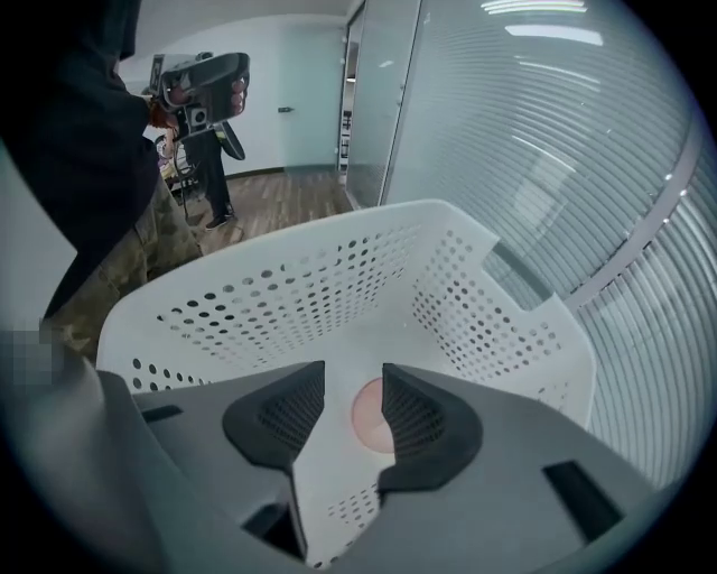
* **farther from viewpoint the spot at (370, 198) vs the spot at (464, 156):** The spot at (370, 198).
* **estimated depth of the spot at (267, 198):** 1.91 m.
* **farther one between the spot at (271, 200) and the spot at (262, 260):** The spot at (271, 200).
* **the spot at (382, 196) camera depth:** 1.14 m.
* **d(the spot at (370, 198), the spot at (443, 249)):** 1.34 m.
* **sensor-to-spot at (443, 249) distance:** 0.22 m.
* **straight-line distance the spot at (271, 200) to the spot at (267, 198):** 0.08 m.
